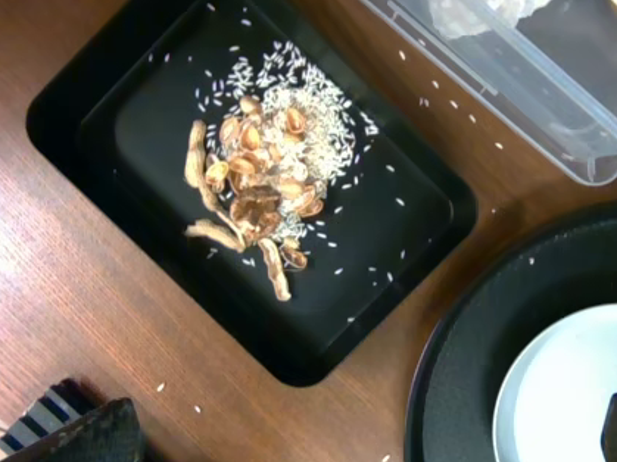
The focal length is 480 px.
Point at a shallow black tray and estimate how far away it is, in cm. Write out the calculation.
Pixel: (115, 111)
Edges: (109, 24), (396, 302)
Size in pixels = √((396 − 109)² + (302 − 24)²) = 400 px
Physical size ≈ 27.6 cm
Distance = focal length × physical size ÷ size in pixels = 480 × 27.6 ÷ 400 = 33.1 cm
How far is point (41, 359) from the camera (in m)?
0.36
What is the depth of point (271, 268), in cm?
36.2
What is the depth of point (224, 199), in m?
0.36
